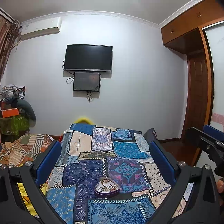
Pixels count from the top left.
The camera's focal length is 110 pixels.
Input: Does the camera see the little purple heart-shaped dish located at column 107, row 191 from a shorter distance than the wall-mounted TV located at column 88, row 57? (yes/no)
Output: yes
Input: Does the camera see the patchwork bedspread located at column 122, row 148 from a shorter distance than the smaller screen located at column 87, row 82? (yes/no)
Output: yes
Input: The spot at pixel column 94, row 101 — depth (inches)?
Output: 63.7 inches
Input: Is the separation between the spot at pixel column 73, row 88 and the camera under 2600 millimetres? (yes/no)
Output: yes
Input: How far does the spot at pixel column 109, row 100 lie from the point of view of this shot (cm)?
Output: 165.9 centimetres
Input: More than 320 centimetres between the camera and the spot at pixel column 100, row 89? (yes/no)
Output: no
